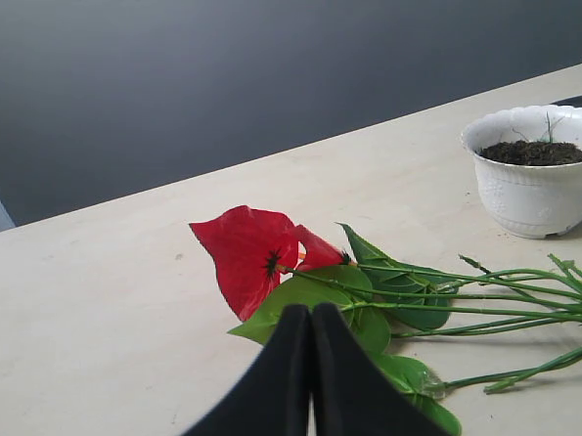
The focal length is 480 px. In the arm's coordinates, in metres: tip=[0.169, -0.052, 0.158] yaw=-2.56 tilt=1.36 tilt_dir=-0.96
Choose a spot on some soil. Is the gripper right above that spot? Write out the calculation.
Soil: at (531, 153)
Spot straight below the gripper: below the image
Gap right in the image ≈ 0.198 m
Gap up in the image ≈ 0.340 m
Image right, in the arm's axes = (cos(yaw), sin(yaw)) = (cos(-2.56), sin(-2.56)) = (-0.836, -0.549)
Image up, in the arm's axes = (-sin(yaw), cos(yaw)) = (0.549, -0.836)
Move = gap right × image right + gap up × image up = 0.198 × (-0.836, -0.549) + 0.340 × (0.549, -0.836) = (0.021, -0.393) m
Goal = tip + move = (0.169, -0.052) + (0.021, -0.393) = (0.190, -0.445) m
Length of the move = √(0.021² + (-0.393)²) = 0.394 m
Lined up (within 0.02 m)? 0.394 ≥ 0.02, so no
